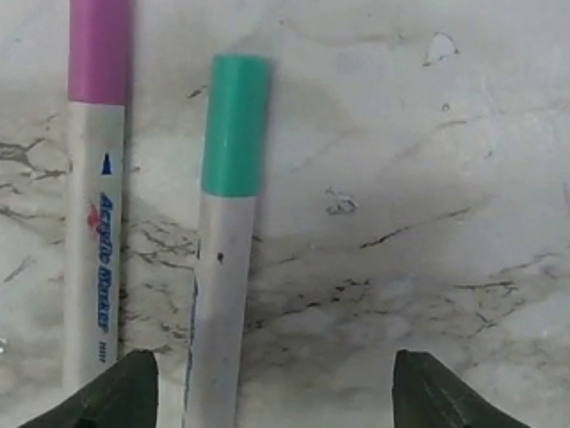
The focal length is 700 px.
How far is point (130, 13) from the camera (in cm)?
15.7
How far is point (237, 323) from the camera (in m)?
0.166
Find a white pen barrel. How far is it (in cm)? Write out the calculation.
Position in the image: (227, 216)
Edges: (187, 366), (238, 370)
Span in the image = √((238 - 187)² + (370 - 366)²) = 51 px
Actual span ≈ 1.2 cm
Distance from the camera = focal length · actual span / span in the image = 700 · 1.2 / 51 = 16.5 cm
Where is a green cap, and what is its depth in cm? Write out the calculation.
Position in the image: (239, 79)
Edges: (228, 197), (242, 55)
Span in the image = √((242 - 228)² + (197 - 55)²) = 143 px
Actual span ≈ 3.1 cm
Distance from the camera = focal length · actual span / span in the image = 700 · 3.1 / 143 = 15.2 cm
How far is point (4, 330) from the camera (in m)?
0.178
